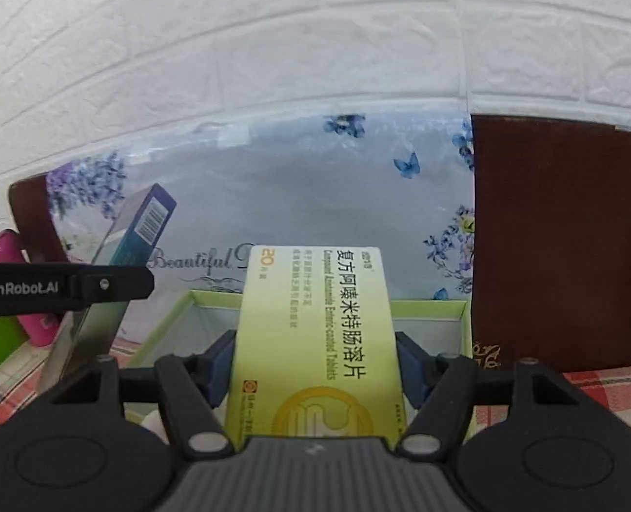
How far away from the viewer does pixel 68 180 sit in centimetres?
35.5

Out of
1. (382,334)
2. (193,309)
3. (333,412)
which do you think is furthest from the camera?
(193,309)

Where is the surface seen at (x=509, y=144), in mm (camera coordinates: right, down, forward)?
(140, -80, 225)

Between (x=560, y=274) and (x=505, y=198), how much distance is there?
0.088 metres

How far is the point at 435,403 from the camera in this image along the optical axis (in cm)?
7.0

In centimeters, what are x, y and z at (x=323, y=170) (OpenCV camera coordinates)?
(0.6, -6.5, 27.2)

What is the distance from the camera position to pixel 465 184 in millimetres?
248

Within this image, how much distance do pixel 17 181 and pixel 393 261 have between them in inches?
21.25

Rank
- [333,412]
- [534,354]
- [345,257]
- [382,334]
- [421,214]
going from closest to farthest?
[333,412] → [382,334] → [345,257] → [421,214] → [534,354]

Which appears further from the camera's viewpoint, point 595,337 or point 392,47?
point 595,337

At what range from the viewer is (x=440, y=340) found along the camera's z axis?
303 millimetres

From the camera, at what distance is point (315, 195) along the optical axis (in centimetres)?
28.3

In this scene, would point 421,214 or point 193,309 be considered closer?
point 421,214

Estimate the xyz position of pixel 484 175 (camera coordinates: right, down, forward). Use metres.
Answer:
(0.124, -0.059, 0.241)

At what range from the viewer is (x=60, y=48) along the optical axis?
0.296m

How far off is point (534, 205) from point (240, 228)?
0.246 metres

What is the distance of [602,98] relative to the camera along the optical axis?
0.654 feet

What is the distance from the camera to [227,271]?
13.48 inches

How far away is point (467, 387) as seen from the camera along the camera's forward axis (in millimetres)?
77

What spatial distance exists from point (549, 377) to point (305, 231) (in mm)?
241

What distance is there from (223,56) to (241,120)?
6.0cm

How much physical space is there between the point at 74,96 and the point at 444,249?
425mm

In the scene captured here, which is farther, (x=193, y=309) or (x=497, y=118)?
(x=193, y=309)
